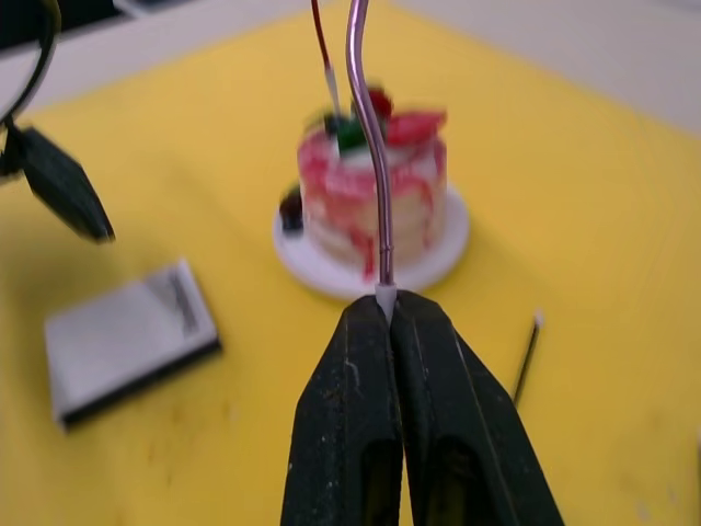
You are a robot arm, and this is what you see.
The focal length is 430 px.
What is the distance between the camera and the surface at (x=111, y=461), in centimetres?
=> The surface at (x=111, y=461) sits about 20.0 centimetres away.
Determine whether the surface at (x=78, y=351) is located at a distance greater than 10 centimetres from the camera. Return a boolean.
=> true
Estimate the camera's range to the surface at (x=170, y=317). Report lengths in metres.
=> Roughly 0.241 metres.
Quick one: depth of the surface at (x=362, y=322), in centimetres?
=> The depth is 7.9 centimetres.
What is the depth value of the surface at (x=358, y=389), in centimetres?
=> The camera is 6.4 centimetres from the surface at (x=358, y=389).
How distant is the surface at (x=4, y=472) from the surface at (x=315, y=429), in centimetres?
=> roughly 22.5 centimetres
